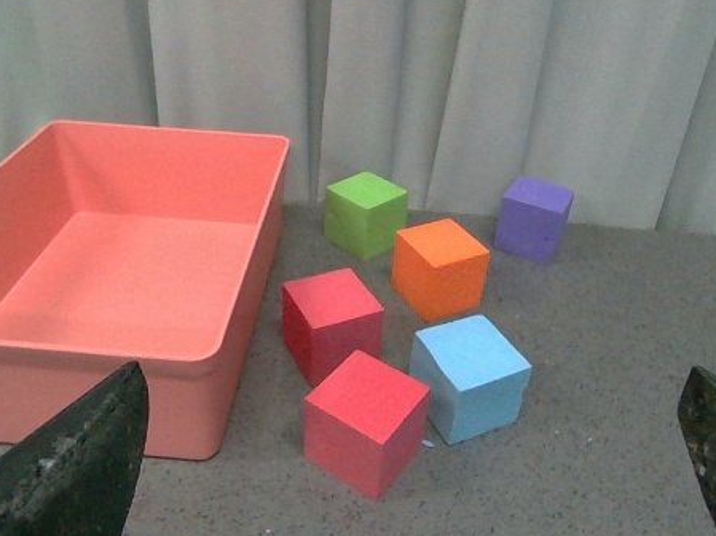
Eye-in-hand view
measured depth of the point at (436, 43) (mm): 653
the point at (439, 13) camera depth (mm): 636
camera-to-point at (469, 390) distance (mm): 418
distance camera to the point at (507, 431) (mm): 463
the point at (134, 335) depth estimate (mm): 524
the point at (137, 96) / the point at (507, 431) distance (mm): 523
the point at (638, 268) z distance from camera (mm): 664
